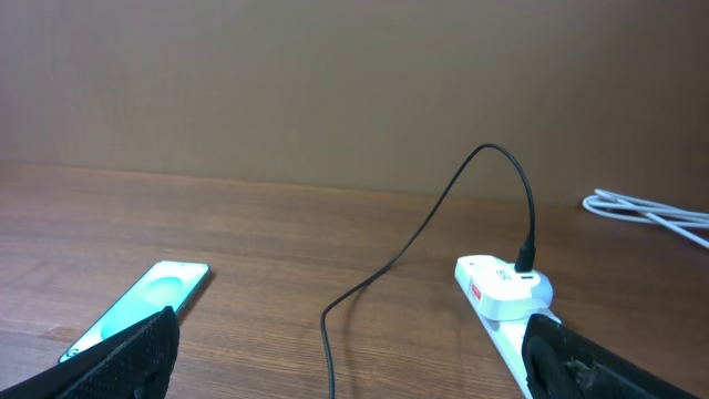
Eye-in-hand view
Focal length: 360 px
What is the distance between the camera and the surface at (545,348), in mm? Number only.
84
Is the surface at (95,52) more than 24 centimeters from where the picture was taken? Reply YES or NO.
YES
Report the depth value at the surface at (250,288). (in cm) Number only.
38.8
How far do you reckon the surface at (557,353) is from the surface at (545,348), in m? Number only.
0.005
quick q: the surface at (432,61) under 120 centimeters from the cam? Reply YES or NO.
YES
